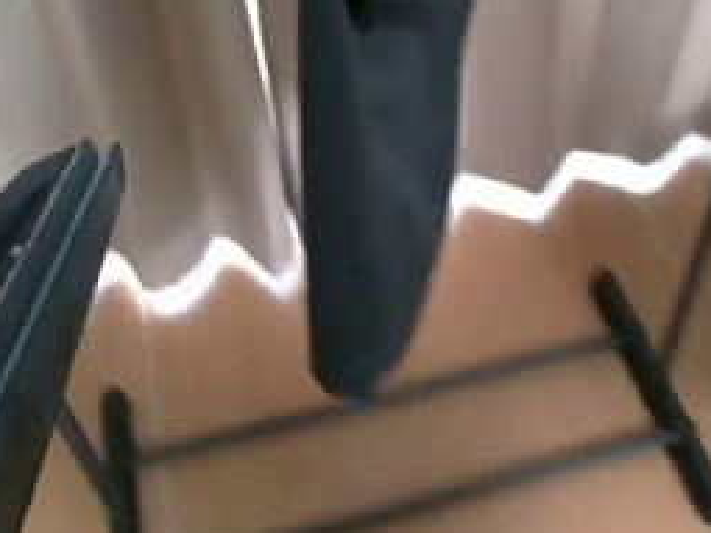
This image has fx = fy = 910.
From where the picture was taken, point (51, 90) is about 3.8 ft away.
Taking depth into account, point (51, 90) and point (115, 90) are 0.3 ft apart.
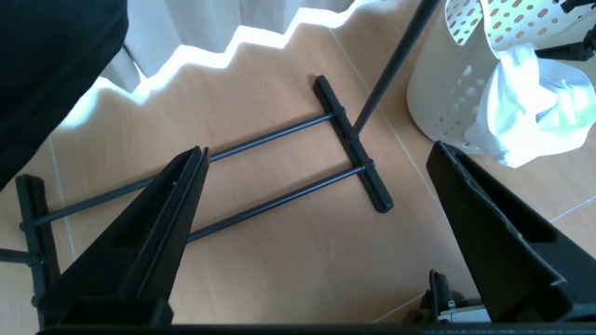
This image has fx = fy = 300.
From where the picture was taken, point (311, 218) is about 2.4 ft away.
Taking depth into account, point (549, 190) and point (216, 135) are 2.9 ft apart.
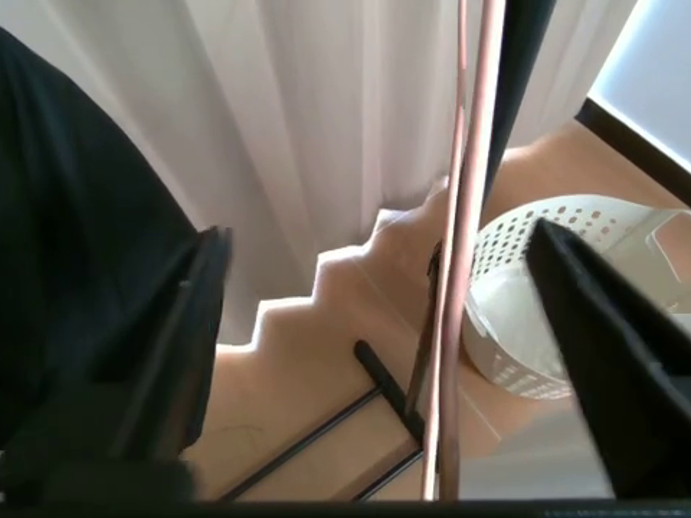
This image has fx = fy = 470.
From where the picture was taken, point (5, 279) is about 0.9 ft away.
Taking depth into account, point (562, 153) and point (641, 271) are 1.9 ft apart.
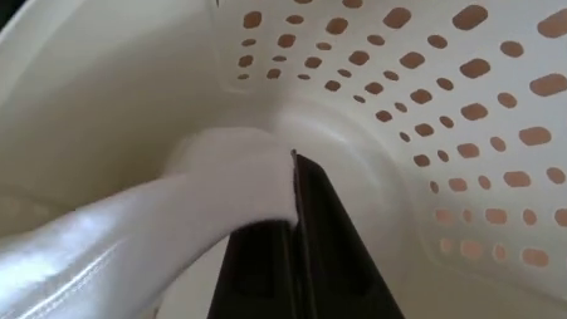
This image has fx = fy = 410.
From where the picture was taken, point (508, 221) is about 1.2 ft away.
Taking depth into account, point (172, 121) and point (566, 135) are 1.1 ft apart.
